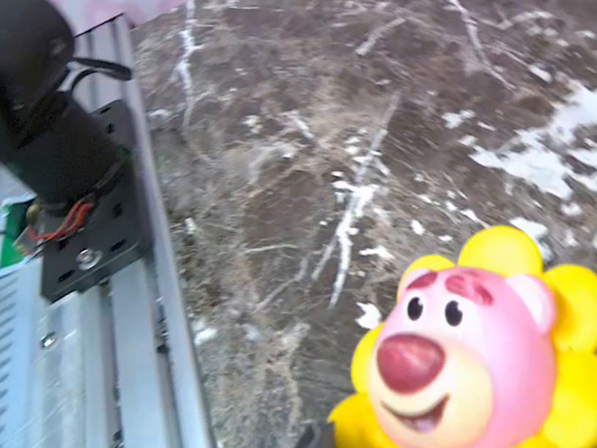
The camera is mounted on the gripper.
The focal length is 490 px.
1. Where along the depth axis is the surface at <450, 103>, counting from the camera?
Approx. 332 millimeters.
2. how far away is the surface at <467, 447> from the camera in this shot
Approx. 76 millimeters.
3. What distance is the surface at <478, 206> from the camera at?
Approx. 271 millimeters.
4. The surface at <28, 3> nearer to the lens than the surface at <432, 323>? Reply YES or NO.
NO.
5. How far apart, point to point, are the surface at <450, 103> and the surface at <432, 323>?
Approx. 280 millimeters.
